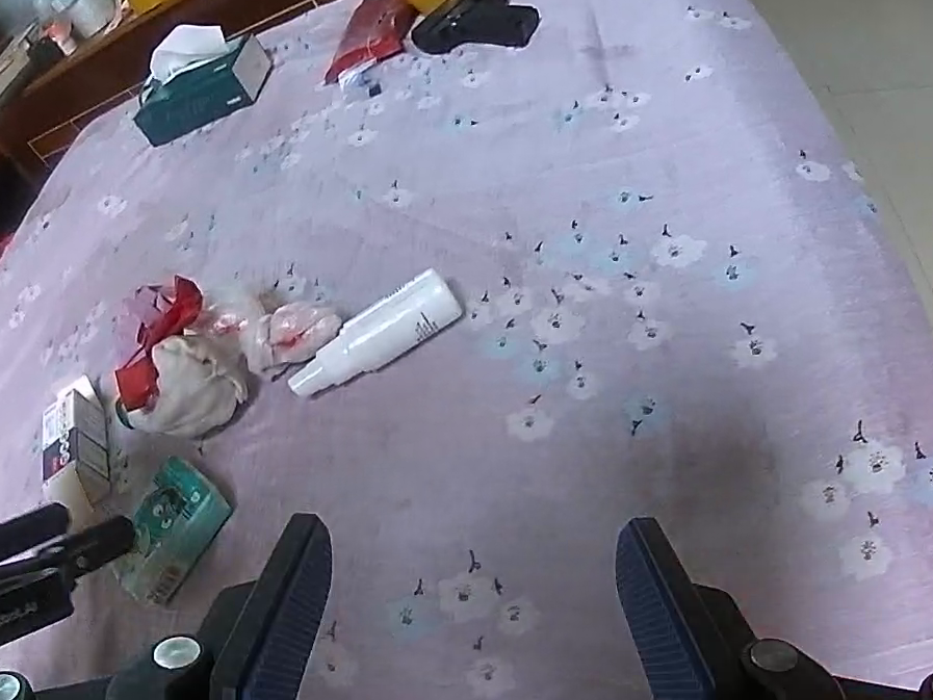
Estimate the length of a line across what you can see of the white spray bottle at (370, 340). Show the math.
Real size ≈ 10.1 cm
Edge pixels: (292, 391), (451, 289)
Size in pixels = √((451 - 292)² + (391 - 289)²) = 189 px
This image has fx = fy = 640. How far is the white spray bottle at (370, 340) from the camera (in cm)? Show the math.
Depth = focal length · real size / size in pixels = 640 · 10.1 / 189 = 34.2 cm
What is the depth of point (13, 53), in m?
0.948
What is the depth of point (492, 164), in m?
0.407
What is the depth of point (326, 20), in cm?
65.8
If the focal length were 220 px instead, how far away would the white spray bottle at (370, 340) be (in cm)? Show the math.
Depth = focal length · real size / size in pixels = 220 · 10.1 / 189 = 11.8 cm
